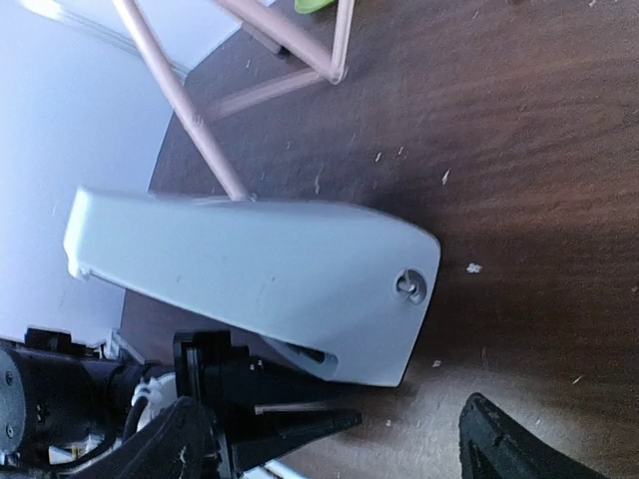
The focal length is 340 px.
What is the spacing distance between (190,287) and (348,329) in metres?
0.084

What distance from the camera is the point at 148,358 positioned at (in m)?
0.506

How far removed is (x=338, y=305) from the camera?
16.6cm

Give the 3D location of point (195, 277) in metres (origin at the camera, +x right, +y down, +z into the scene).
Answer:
(-0.053, 0.016, 0.130)

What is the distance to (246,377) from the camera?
16.3 centimetres

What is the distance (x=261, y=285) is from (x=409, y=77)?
23.2 cm

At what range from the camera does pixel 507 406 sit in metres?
0.158

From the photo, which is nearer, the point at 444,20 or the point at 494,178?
the point at 494,178

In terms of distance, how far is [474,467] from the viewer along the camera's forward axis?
0.076 meters

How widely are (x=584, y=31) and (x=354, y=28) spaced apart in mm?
258

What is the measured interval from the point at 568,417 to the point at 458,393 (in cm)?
7.0

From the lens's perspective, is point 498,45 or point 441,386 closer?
point 441,386

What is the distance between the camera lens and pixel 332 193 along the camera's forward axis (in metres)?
0.301

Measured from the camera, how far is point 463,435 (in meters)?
0.086

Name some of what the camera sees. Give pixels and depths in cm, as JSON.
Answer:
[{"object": "white metronome", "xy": [261, 289], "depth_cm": 14.5}]

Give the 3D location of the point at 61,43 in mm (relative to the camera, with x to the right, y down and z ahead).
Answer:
(-672, -495, 581)

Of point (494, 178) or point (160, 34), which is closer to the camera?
point (494, 178)

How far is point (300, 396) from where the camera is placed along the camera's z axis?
170 millimetres
